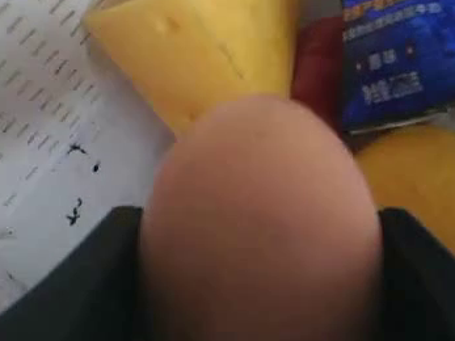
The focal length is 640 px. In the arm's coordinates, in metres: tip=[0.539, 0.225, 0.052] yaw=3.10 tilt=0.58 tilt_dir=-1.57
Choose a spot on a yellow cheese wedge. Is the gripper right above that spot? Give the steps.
Yellow cheese wedge: pixel (207, 41)
Where the gripper would land: (264, 256)
Error right in the picture ~ -0.014 m
Error up in the picture ~ 0.049 m
Picture right, in the arm's axes = (cos(yaw), sin(yaw)) = (cos(3.10), sin(3.10)) = (-0.999, 0.042)
Picture up, in the arm's axes = (-sin(yaw), cos(yaw)) = (-0.042, -0.999)
Move = error right * picture right + error up * picture up = -0.014 * (-0.999, 0.042) + 0.049 * (-0.042, -0.999) = (0.012, -0.050) m
New position = tip + move = (0.539, 0.225) + (0.012, -0.050) = (0.551, 0.175) m
Length of the move = sqrt(0.012**2 + (-0.050)**2) = 0.051 m
Lined up (within 0.02 m)? 0.051 >= 0.02, so no
